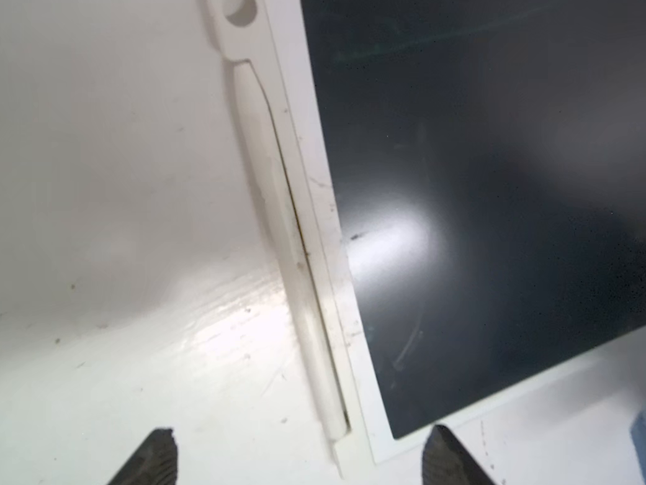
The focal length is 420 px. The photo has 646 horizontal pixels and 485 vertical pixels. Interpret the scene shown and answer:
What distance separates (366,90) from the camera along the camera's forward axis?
115 mm

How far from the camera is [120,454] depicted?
13.5 cm

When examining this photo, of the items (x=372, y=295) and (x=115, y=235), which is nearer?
(x=115, y=235)

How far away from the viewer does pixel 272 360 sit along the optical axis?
0.138 m

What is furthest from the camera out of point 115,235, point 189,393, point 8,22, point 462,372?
point 462,372

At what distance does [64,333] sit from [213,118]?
0.233ft

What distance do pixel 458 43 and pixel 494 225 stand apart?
0.057m

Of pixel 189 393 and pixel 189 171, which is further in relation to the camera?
pixel 189 393

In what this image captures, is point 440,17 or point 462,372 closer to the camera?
point 440,17

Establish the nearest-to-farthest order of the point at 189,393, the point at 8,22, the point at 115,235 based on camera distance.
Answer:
the point at 8,22, the point at 115,235, the point at 189,393

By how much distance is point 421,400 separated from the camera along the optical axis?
16.0 cm

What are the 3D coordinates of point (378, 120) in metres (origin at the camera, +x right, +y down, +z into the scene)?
(0.016, -0.033, 0.119)

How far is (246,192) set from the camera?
0.116m

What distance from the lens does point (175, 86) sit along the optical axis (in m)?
0.102

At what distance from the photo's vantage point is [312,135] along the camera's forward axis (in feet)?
0.379

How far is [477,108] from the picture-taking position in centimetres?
12.6

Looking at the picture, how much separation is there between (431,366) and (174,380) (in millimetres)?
89

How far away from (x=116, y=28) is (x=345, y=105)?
6.1cm

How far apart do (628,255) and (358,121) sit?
119mm

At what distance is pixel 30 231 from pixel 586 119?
0.168 meters

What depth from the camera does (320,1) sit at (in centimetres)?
10.4

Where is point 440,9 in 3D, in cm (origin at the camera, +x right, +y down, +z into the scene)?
(3.2, -6.0, 11.3)

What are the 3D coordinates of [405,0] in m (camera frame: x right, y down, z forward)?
(0.022, -0.061, 0.109)
